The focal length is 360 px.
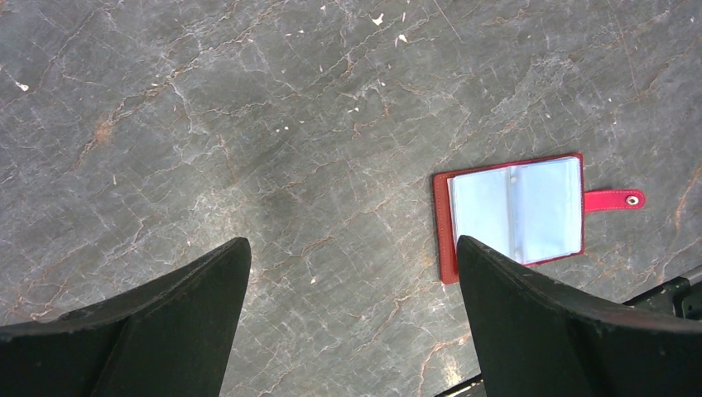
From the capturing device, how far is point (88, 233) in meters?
0.27

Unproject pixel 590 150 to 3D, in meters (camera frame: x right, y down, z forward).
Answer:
(0.234, -0.050, 0.355)

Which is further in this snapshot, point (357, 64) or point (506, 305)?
point (357, 64)

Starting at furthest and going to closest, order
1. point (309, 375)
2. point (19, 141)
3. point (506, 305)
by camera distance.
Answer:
point (309, 375)
point (19, 141)
point (506, 305)

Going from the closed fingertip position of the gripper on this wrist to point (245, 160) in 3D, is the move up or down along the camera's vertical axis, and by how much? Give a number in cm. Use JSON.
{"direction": "up", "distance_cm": 5.1}

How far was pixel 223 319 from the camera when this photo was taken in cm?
11.8

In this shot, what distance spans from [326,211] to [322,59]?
0.411 ft

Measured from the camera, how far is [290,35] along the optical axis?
28.4 centimetres

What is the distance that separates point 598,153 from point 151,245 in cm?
42.3

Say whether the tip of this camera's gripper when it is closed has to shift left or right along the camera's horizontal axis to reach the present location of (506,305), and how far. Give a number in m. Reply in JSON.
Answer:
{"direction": "right", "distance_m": 0.044}

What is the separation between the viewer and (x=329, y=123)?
0.982 feet

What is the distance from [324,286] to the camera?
31.6cm

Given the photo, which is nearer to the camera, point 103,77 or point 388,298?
point 103,77

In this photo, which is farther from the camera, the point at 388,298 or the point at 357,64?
the point at 388,298

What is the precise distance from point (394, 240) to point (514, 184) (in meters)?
0.12

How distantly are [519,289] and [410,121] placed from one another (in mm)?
240

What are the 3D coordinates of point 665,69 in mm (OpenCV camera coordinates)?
(315, -133, 362)

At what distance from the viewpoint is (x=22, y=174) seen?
0.26 metres

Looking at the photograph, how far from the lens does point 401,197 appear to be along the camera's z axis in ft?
1.05

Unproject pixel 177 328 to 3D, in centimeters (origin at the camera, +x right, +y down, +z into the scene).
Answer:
(-4.5, 3.2, 8.9)

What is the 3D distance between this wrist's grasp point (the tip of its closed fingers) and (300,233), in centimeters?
16.4

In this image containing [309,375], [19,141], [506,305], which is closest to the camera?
[506,305]

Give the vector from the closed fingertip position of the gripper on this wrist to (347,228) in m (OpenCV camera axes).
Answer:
(-0.006, 0.007, 0.164)

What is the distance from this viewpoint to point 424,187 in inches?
12.74

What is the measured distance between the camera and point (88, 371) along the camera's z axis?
0.06 meters

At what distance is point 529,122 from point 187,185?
0.31 meters
